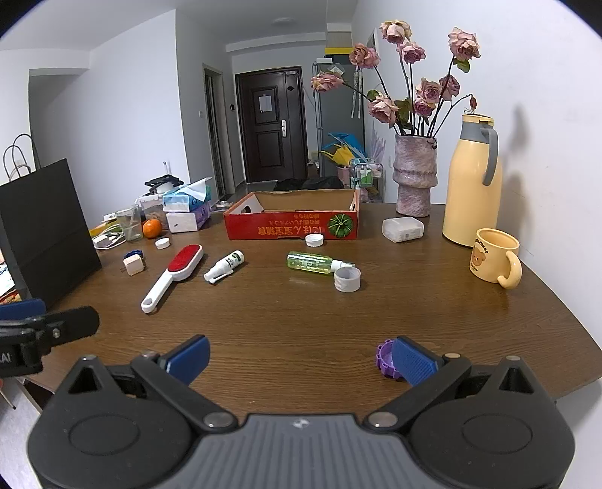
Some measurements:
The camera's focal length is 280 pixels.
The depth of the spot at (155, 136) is 262.1 cm.
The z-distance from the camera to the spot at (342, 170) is 282.5 cm.
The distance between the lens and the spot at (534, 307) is 38.0 cm.
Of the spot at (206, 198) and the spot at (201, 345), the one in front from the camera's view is the spot at (201, 345).
